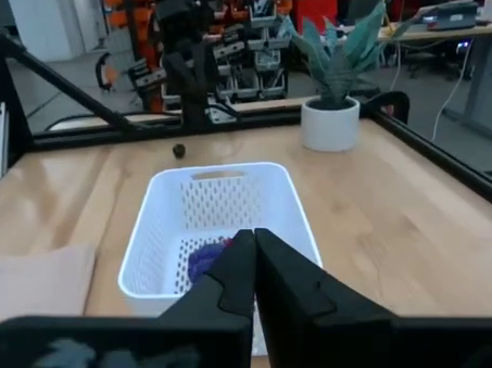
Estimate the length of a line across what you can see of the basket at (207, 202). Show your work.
Real span ~ 16.6 cm
Edges: (125, 254), (298, 201)
Span in the image = sqrt((298 - 125)**2 + (254 - 201)**2) = 181 px
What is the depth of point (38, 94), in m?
4.45
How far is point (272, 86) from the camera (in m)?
2.58
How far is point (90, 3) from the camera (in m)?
5.18
